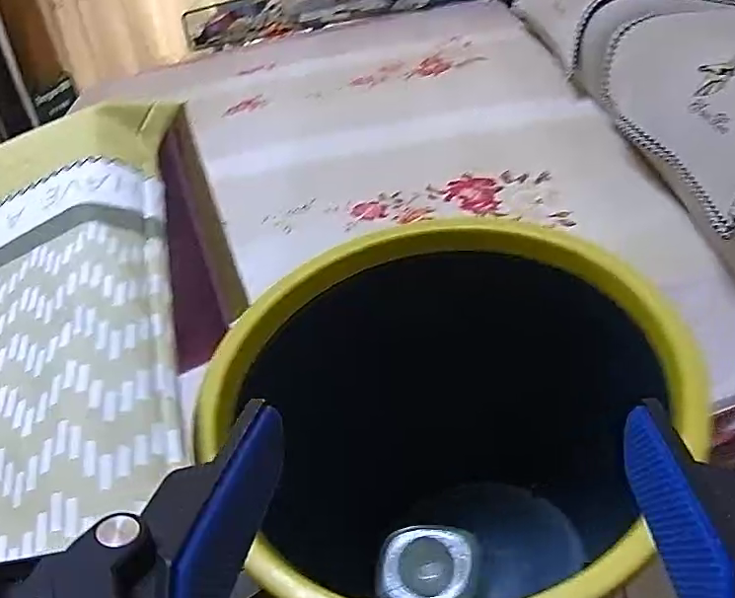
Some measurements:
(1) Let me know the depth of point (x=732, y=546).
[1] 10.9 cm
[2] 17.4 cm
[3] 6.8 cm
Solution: 3
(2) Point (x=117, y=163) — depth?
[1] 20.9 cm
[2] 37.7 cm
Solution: 2
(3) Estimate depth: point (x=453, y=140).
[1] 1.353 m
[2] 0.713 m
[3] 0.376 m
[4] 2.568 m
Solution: 1
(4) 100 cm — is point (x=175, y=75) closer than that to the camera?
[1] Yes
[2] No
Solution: 2
